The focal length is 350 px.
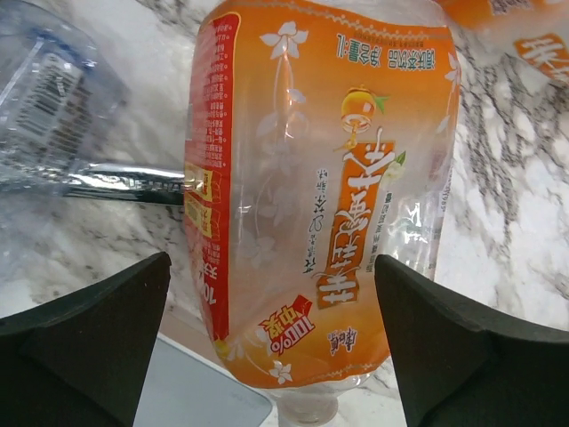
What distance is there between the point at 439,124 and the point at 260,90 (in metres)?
0.07

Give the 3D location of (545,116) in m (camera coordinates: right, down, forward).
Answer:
(0.163, -0.064, 0.218)

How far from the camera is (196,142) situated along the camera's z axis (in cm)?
11.8

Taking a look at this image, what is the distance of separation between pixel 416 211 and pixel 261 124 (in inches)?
2.78

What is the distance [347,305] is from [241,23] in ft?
0.35

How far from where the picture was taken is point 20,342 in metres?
0.07

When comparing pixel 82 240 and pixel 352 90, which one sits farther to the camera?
pixel 82 240

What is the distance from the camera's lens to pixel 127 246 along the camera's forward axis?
0.589 feet

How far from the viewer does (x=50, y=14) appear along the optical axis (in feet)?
0.44

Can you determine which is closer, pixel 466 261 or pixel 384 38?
pixel 384 38

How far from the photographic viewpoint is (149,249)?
7.18 inches

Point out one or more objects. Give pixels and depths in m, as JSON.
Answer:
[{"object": "blue label", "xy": [53, 98], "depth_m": 0.128}, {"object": "orange-labelled plastic bottle", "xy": [320, 177], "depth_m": 0.118}]

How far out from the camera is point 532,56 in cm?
17.4

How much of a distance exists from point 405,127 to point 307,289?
68 millimetres

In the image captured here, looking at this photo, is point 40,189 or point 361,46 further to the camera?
point 40,189

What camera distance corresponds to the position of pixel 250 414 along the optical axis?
19.4cm

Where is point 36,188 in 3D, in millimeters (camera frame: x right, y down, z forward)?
(-108, -13, 149)

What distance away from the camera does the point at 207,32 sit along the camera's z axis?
11.0cm
